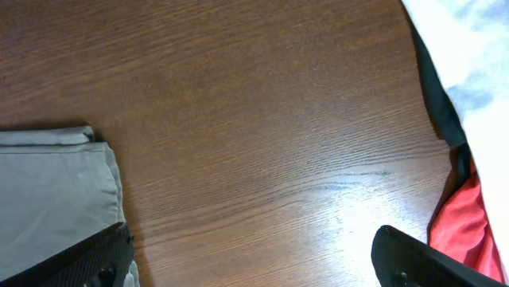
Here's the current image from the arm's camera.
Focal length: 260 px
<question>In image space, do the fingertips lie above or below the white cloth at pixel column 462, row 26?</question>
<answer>In the picture, the fingertips are below the white cloth at pixel column 462, row 26.</answer>
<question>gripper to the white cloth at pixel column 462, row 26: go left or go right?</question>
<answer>Easy: right.</answer>
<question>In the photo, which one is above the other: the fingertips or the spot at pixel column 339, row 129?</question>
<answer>The spot at pixel column 339, row 129 appears above the fingertips in the photo.</answer>
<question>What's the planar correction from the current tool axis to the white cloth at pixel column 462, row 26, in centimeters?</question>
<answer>Move 18.2 cm right and 7.0 cm up.</answer>
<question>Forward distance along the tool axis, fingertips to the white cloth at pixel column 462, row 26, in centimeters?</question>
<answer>17.4 cm or so.</answer>
